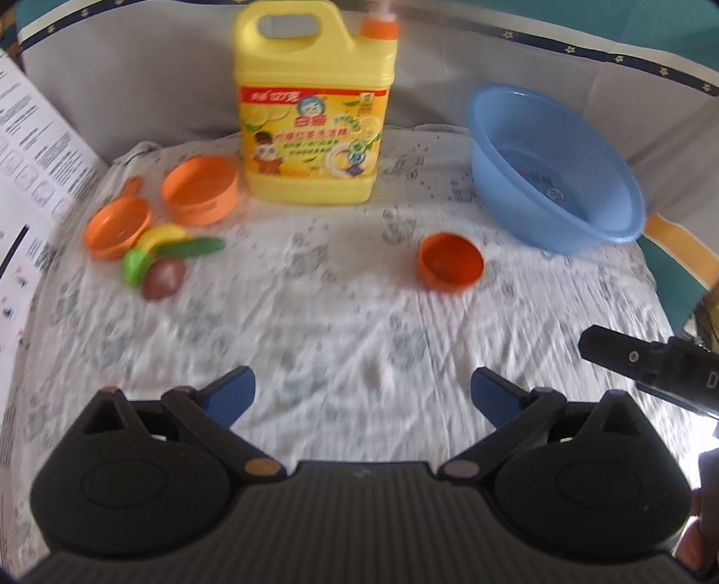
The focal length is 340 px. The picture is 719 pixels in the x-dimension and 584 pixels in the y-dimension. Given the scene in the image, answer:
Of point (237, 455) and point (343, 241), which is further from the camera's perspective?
point (343, 241)

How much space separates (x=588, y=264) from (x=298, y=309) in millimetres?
369

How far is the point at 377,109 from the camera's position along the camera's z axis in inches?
11.29

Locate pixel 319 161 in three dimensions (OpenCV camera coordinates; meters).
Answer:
(-0.041, -0.134, 0.328)

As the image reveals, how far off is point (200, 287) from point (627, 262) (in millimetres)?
565

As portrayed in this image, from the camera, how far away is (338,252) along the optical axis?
1.130ft

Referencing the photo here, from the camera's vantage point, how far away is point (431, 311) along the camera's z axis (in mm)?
320

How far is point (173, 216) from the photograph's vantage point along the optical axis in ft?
1.10

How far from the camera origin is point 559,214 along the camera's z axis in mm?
283

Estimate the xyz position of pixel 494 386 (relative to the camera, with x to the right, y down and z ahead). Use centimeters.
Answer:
(5.0, 3.5, 11.5)

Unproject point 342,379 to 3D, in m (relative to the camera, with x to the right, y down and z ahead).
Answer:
(-0.014, 0.073, 0.276)

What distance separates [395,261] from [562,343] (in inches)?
7.96

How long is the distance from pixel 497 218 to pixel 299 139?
9.89 inches

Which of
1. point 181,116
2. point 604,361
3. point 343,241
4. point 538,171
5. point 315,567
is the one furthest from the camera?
point 538,171

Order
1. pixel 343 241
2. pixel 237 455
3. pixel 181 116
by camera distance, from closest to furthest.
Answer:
1. pixel 237 455
2. pixel 343 241
3. pixel 181 116

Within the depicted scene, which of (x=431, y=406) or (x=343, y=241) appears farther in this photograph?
(x=343, y=241)

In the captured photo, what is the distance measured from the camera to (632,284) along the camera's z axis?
0.37m

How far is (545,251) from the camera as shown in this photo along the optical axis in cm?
37.2

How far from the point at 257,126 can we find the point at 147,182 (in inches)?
8.13

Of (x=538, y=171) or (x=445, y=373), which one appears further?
(x=538, y=171)

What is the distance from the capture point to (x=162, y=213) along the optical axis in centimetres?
34.8

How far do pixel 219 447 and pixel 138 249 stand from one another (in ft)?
1.00

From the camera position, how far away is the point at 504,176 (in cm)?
30.3
